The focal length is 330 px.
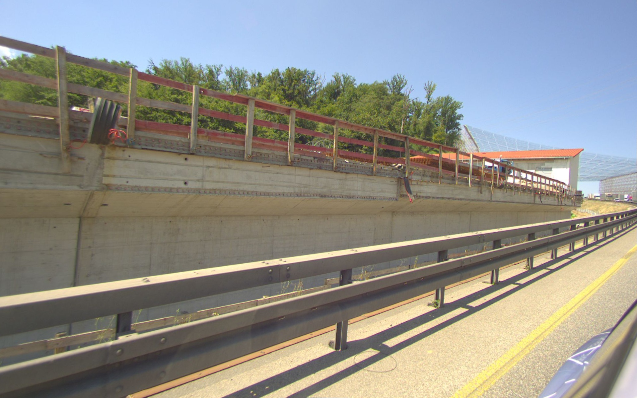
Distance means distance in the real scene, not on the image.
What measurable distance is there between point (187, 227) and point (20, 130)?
3.78m

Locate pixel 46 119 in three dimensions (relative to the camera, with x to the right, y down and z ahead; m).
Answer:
(-4.55, -1.24, 5.60)

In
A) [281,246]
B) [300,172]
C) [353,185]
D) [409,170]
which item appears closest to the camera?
[300,172]

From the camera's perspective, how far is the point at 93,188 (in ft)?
19.9

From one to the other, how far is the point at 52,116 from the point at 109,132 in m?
0.96

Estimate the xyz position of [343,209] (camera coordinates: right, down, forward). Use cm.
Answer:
(106, 50, 1182)

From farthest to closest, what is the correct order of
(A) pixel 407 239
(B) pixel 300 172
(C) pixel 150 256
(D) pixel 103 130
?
(A) pixel 407 239
(B) pixel 300 172
(C) pixel 150 256
(D) pixel 103 130

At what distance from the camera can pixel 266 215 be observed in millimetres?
9908

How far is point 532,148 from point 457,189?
46515 millimetres

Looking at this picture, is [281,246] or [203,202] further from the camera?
[281,246]

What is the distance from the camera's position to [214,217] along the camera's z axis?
878cm

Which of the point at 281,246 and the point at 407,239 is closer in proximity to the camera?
the point at 281,246

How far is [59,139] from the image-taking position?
18.7ft

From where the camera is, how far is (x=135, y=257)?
24.6 feet

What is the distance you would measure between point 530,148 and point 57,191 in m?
62.0

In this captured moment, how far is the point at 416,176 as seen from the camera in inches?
538

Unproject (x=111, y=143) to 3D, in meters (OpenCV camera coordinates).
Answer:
(-3.76, -0.92, 6.12)

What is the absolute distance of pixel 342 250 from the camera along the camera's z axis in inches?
480

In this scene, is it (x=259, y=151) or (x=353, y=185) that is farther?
(x=353, y=185)

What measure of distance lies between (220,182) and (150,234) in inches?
78.9

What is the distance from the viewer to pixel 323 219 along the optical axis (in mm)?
11469

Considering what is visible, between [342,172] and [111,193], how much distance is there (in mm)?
6488

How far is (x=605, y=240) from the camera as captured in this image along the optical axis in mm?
12002
